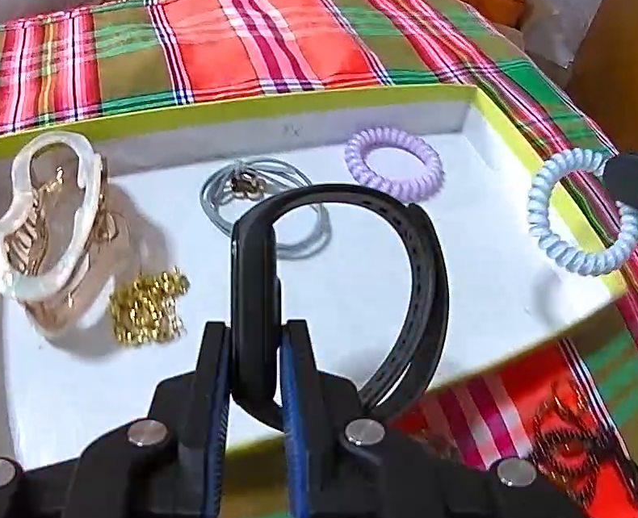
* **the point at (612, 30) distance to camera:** 1078 mm
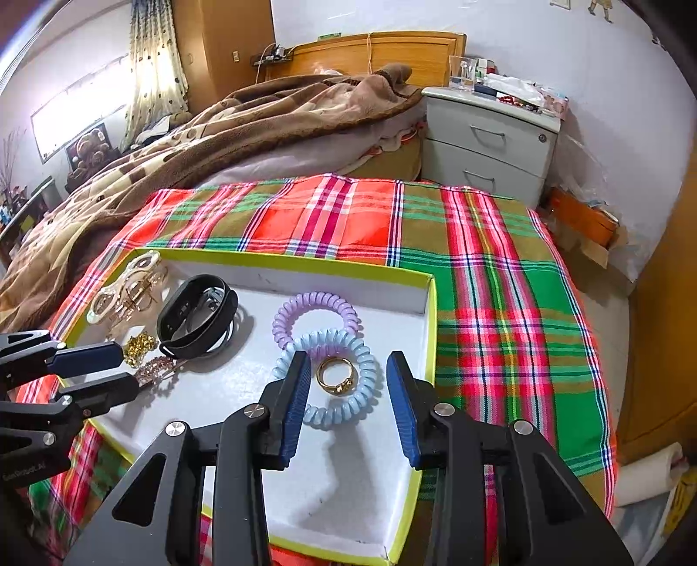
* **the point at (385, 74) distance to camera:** 628 mm
